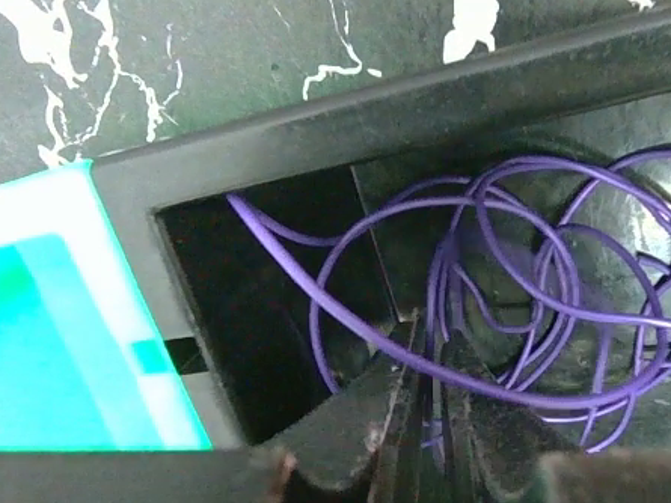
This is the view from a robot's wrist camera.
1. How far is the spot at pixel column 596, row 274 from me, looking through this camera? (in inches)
about 6.4in
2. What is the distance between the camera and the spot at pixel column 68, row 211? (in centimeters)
about 11.5cm
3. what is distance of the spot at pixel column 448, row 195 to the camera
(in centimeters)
about 16.6cm
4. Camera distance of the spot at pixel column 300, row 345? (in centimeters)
about 13.7cm
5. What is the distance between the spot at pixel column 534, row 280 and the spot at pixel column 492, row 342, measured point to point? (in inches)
about 0.9in
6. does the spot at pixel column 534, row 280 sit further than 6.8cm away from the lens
yes
